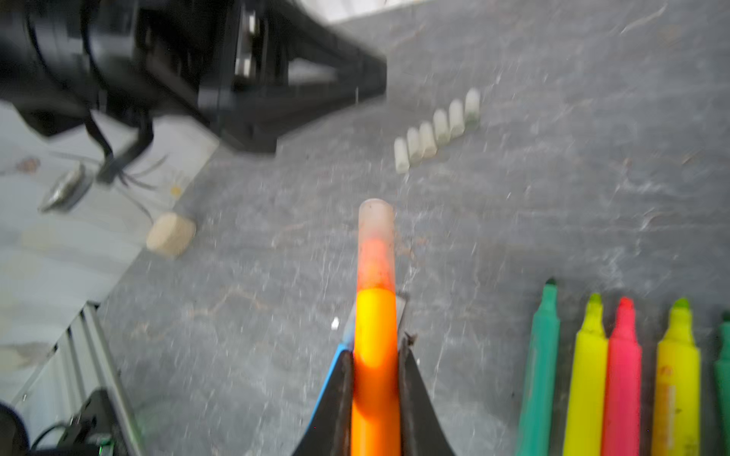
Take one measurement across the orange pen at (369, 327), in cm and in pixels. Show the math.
Real size ≈ 1.4 cm
Edges: (355, 327), (397, 327)
Apparent size = 397 - 355 = 42 px
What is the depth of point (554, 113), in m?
0.25
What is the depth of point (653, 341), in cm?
15.3
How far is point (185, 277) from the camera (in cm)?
38.2
